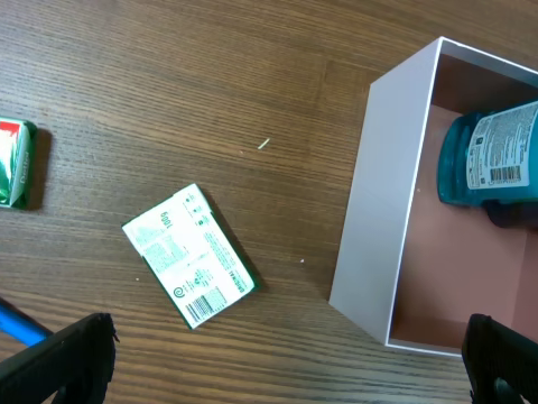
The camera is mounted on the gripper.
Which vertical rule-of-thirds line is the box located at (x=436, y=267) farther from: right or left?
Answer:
Left.
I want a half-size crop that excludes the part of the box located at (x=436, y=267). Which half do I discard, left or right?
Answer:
Right.
